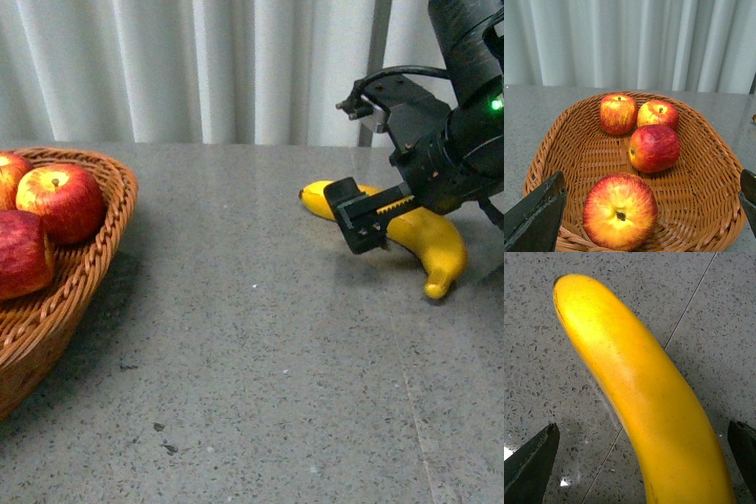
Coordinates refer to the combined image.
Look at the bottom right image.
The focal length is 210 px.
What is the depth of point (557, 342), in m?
0.12
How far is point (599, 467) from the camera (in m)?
0.11
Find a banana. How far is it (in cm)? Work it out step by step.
Location: (646, 399)
Edge pixels: (612, 406), (680, 374)
Span in pixels = sqrt((680 - 612)**2 + (406 - 374)**2) = 75 px
Real span ~ 3.2 cm
Distance = focal length * real span / span in pixels = 210 * 3.2 / 75 = 9.0 cm
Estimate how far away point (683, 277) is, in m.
0.14
